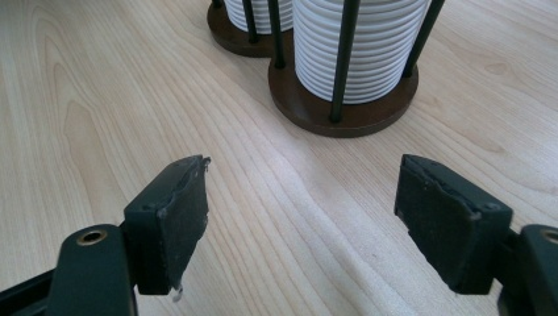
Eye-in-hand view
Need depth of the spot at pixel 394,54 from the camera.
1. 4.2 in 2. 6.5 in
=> 2.
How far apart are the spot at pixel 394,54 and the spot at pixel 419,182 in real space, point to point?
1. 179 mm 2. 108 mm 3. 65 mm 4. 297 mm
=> 2.
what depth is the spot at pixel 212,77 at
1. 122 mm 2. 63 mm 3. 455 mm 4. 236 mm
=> 4.
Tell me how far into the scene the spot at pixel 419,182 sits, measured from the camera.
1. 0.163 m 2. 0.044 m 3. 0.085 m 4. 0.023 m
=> 3.
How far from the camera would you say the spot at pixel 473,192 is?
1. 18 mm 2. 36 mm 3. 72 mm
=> 3.
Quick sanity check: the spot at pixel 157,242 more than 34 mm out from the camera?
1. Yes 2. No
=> 1.
